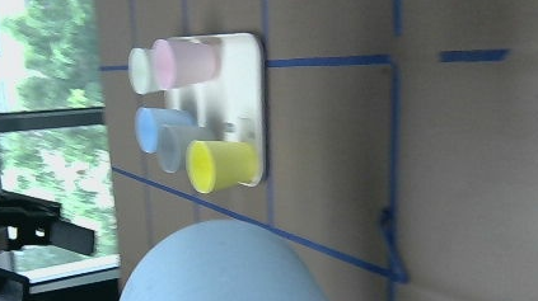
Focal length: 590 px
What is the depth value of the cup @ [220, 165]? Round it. 83 cm.
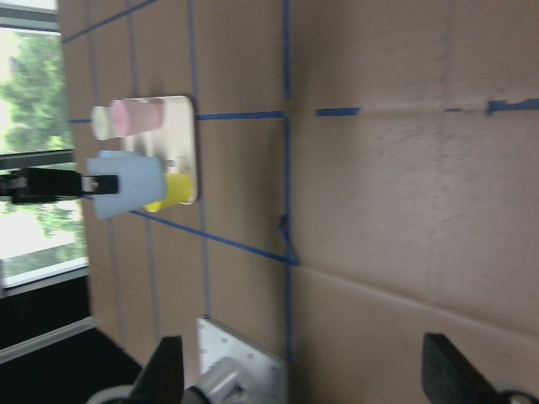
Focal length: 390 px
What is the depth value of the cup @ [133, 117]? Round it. 79 cm.
